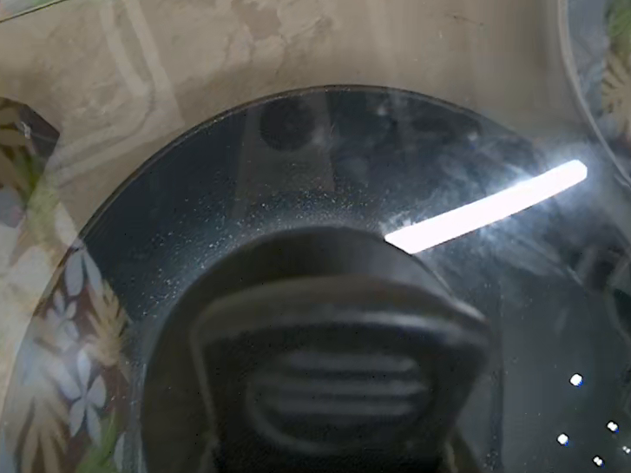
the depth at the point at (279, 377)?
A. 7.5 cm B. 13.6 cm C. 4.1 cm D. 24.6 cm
A.
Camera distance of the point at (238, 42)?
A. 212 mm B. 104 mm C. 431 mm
C.
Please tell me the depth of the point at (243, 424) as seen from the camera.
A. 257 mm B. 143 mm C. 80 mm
C.
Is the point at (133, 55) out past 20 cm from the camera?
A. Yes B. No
A.
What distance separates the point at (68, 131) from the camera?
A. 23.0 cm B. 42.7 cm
B.
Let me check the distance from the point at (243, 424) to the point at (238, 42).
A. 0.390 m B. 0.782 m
A.
